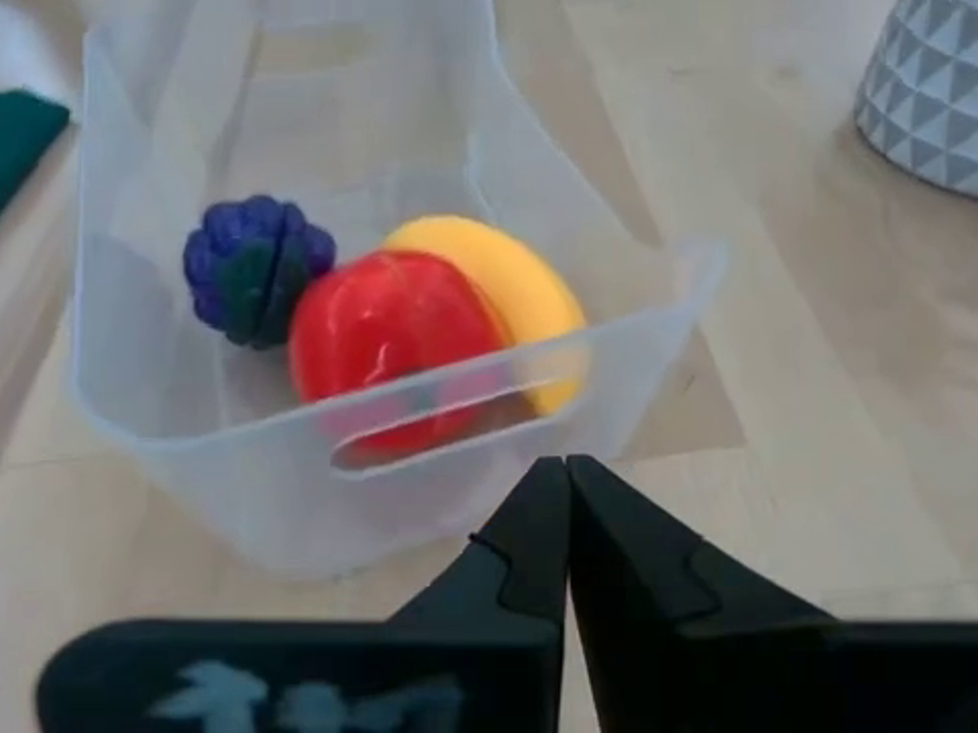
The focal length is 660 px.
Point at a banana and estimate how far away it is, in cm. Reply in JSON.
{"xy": [516, 277], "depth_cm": 19.9}
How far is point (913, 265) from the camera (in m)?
0.270
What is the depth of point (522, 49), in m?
0.384
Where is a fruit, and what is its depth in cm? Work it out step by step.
Location: (257, 251)
Edges: (212, 327), (289, 204)
Size in pixels = √((289 − 212)² + (327 − 204)²) = 145 px
Real size ≈ 4.5 cm
Distance from the camera = focal length × real size / size in pixels = 660 × 4.5 / 145 = 20.5 cm
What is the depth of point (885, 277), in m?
0.265
